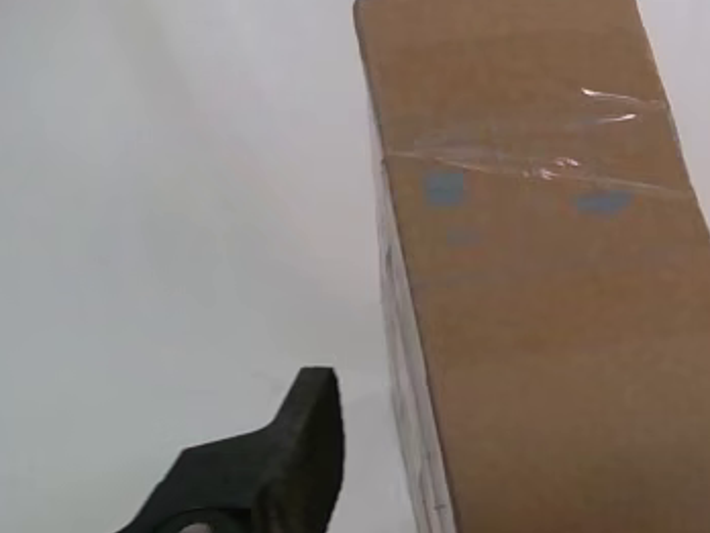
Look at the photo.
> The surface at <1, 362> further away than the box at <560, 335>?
Yes.
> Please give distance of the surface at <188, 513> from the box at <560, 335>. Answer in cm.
6.2 cm.
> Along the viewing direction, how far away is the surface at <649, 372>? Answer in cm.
13.4 cm.
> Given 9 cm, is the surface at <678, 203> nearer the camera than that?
No.
